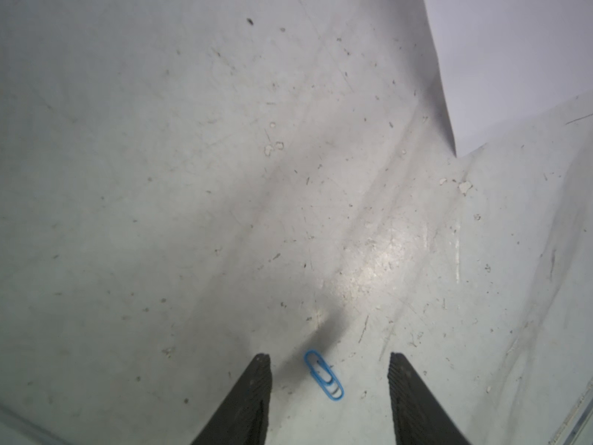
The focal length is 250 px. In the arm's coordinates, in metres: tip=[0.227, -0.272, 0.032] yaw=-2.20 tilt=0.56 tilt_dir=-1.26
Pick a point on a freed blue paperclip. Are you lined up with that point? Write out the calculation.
Freed blue paperclip: pixel (324, 375)
Spot straight below the gripper: (311, 343)
Gap right in the image: about 0.006 m
Gap up in the image: about -0.015 m
Image right, in the arm's axes = (cos(yaw), sin(yaw)) = (cos(-2.20), sin(-2.20)) = (-0.589, -0.808)
Image up, in the arm's axes = (-sin(yaw), cos(yaw)) = (0.808, -0.589)
Move = gap right * image right + gap up * image up = 0.006 * (-0.589, -0.808) + (-0.015) * (0.808, -0.589) = (-0.016, 0.004) m
New position = tip + move = (0.227, -0.272) + (-0.016, 0.004) = (0.211, -0.268) m
Length of the move = sqrt((-0.016)^2 + 0.004^2) = 0.016 m
Lined up (within 0.02 m)? 0.016 < 0.02, so yes
